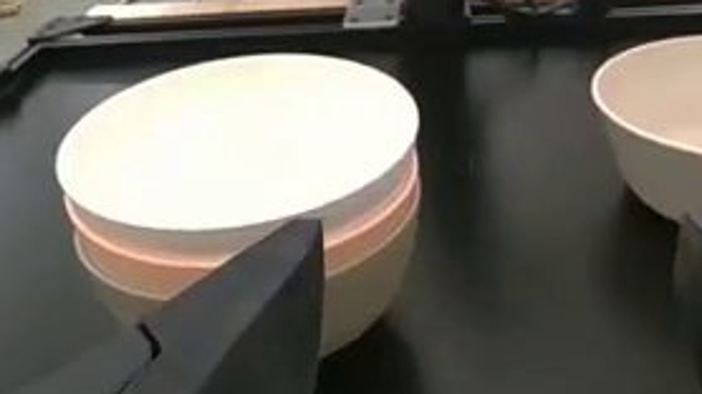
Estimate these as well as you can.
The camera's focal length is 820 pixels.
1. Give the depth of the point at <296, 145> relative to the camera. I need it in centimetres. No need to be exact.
38 centimetres
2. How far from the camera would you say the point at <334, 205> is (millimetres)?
309 millimetres
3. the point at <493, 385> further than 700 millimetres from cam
Nope
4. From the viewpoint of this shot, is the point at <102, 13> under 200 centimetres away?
Yep
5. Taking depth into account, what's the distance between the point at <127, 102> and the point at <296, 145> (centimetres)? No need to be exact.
8 centimetres
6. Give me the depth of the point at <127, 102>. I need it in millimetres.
389 millimetres
